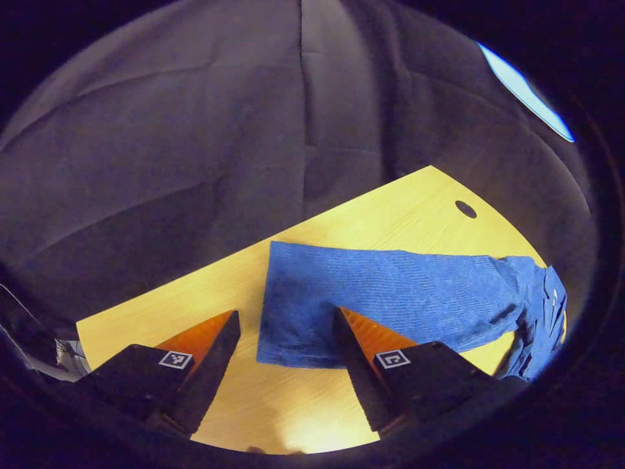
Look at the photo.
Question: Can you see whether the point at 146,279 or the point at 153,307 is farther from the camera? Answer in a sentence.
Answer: The more distant is the point at 146,279.

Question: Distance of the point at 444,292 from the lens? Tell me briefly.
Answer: Estimated at 188 mm.

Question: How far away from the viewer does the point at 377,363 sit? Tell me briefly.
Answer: Somewhere near 73 mm.

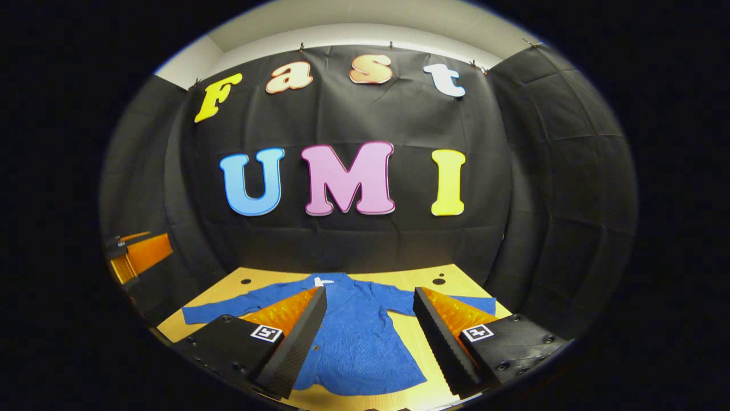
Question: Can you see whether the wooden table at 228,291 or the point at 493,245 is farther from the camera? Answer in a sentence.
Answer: The more distant is the point at 493,245.

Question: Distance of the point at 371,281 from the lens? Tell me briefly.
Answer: Estimated at 725 mm.

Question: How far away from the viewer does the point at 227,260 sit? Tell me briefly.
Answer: Somewhere near 732 mm.

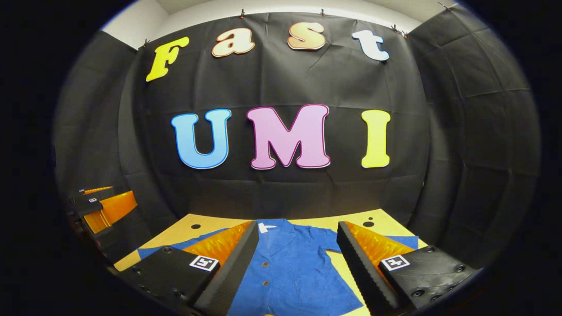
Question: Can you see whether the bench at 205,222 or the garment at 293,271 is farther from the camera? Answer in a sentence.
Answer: The more distant is the bench.

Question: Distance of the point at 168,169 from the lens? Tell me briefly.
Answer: Estimated at 758 mm.

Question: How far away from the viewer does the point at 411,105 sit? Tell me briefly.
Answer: Somewhere near 672 mm.

